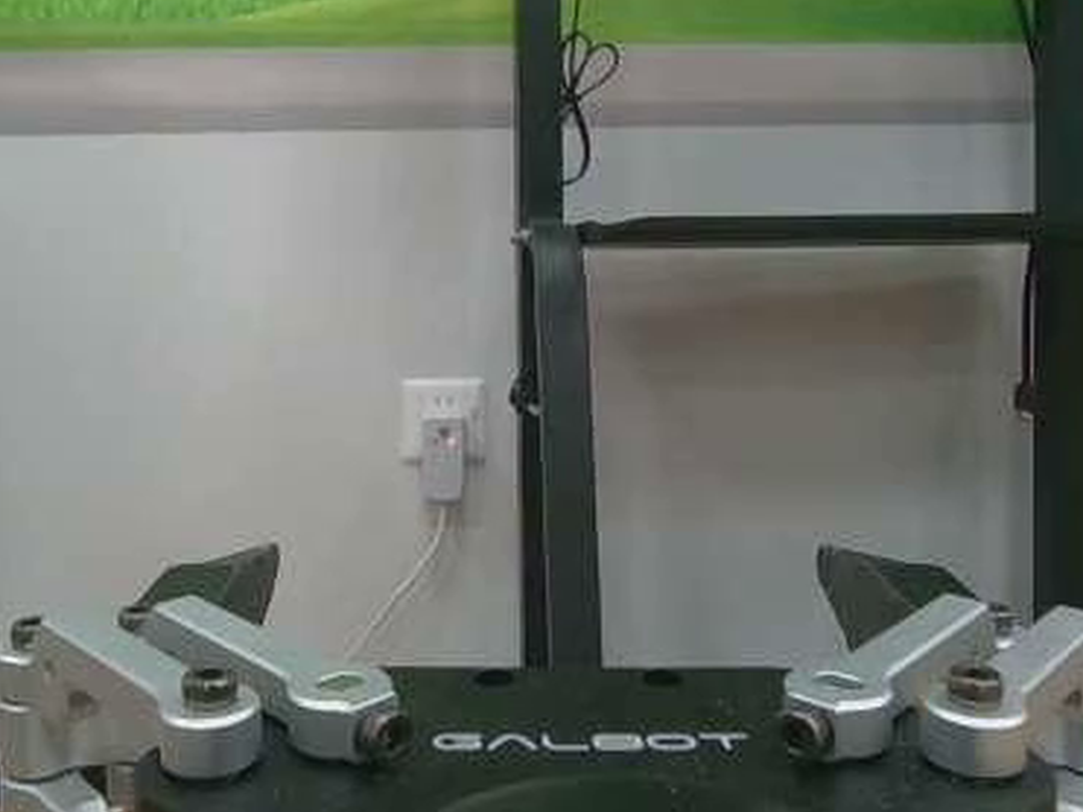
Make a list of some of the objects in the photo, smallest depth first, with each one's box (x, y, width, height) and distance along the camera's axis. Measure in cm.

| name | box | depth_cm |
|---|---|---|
| white power plug | [420, 418, 47, 90] | 115.8 |
| white wall socket | [400, 377, 85, 84] | 117.9 |

